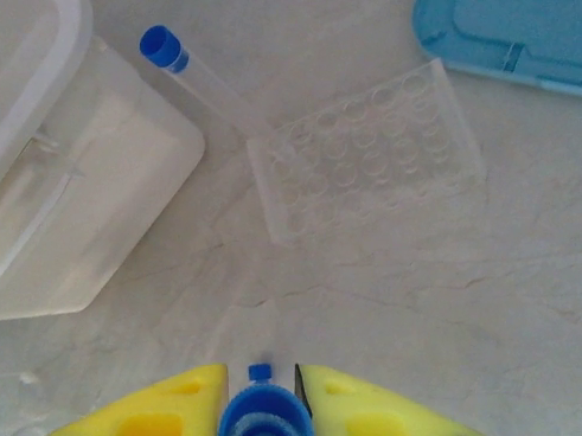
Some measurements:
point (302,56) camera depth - 35.6 cm.
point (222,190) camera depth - 35.8 cm.
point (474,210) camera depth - 29.5 cm.
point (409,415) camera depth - 7.1 cm.
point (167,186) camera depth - 34.8 cm.
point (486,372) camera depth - 27.6 cm.
